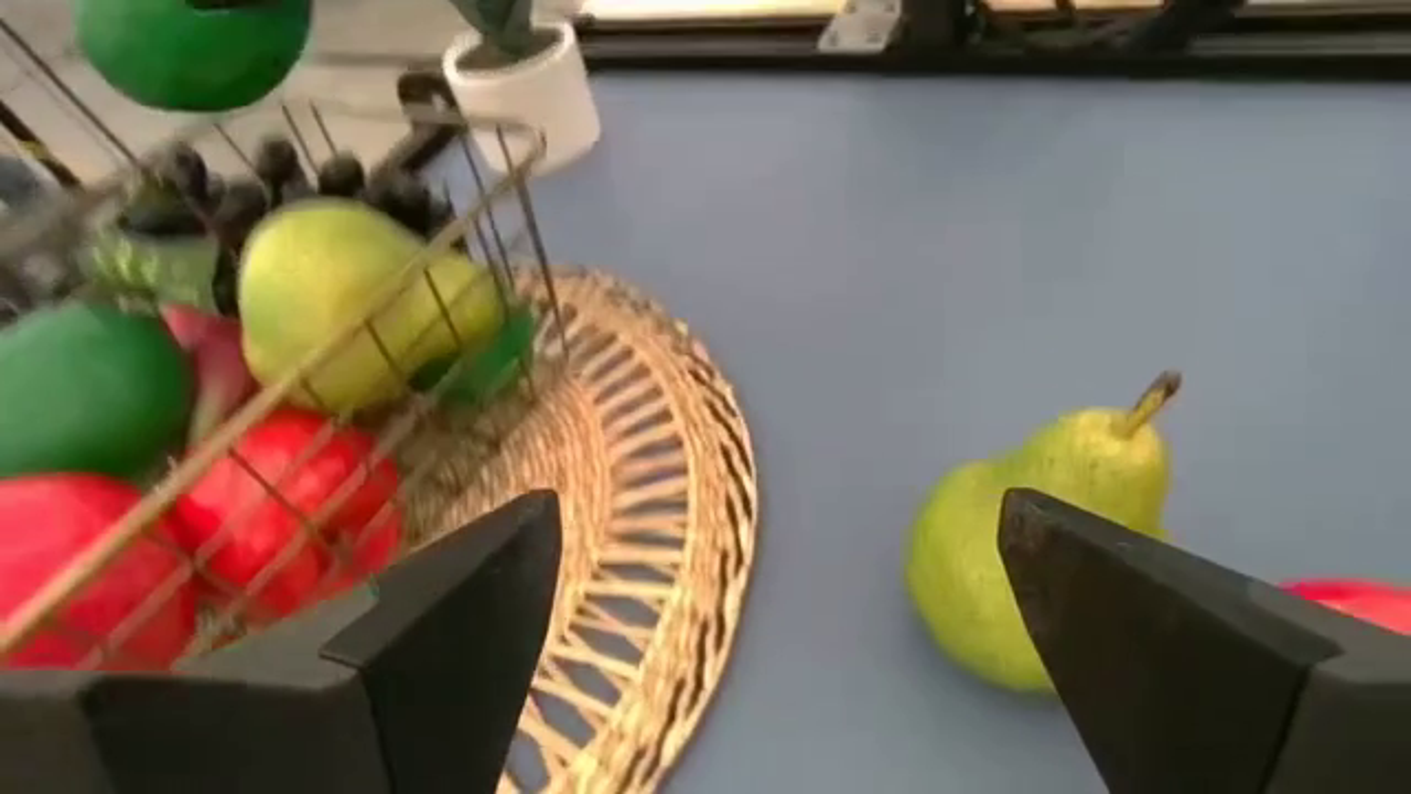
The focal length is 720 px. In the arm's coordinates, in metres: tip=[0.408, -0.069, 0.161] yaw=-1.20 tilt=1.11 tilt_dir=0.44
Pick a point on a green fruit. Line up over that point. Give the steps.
Green fruit: pixel (100, 382)
Going straight down, the gripper lands: below the picture
Gap right in the picture ≈ -0.237 m
Gap up in the picture ≈ 0.115 m
Picture right, in the arm's axes = (cos(yaw), sin(yaw)) = (cos(-1.20), sin(-1.20)) = (0.362, -0.932)
Picture up, in the arm's axes = (-sin(yaw), cos(yaw)) = (0.932, 0.362)
Move = gap right × picture right + gap up × picture up = -0.237 × (0.362, -0.932) + 0.115 × (0.932, 0.362) = (0.021, 0.263) m
Goal = tip + move = (0.408, -0.069) + (0.021, 0.263) = (0.429, 0.194) m
Distance to move = √(0.021² + 0.263²) = 0.264 m
Lined up before moving (within 0.02 m)? 0.264 ≥ 0.02, so no
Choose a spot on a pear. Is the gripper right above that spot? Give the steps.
Pear: pixel (1094, 462)
Going straight down, the gripper lands: below the picture
Gap right in the picture ≈ 0.084 m
Gap up in the picture ≈ 0.059 m
Picture right, in the arm's axes = (cos(yaw), sin(yaw)) = (cos(-1.20), sin(-1.20)) = (0.362, -0.932)
Picture up, in the arm's axes = (-sin(yaw), cos(yaw)) = (0.932, 0.362)
Move = gap right × picture right + gap up × picture up = 0.084 × (0.362, -0.932) + 0.059 × (0.932, 0.362) = (0.085, -0.057) m
Goal = tip + move = (0.408, -0.069) + (0.085, -0.057) = (0.493, -0.126) m
Distance to move = √(0.085² + (-0.057)²) = 0.102 m
Lined up (within 0.02 m)? 0.102 ≥ 0.02, so no
